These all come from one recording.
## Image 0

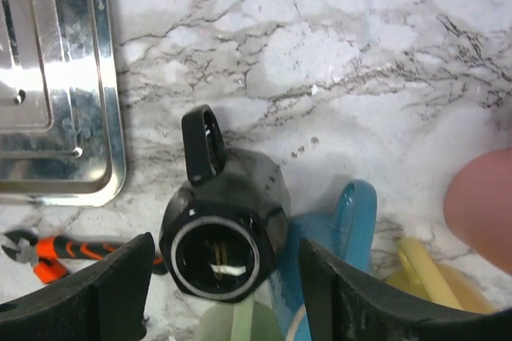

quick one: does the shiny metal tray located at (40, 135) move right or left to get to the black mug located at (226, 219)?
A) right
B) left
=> A
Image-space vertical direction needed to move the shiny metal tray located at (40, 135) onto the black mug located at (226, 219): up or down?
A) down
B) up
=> A
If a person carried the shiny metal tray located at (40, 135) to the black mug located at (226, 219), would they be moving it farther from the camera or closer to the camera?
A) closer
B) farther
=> A
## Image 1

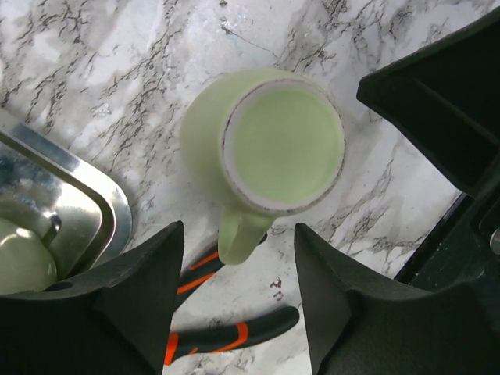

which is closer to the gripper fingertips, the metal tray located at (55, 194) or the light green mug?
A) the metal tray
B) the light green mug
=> B
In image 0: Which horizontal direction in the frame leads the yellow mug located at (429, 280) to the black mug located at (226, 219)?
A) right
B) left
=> B
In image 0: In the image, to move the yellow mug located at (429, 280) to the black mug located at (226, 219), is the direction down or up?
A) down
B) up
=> B
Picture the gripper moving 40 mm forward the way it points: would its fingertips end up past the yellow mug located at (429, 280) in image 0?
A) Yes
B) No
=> A
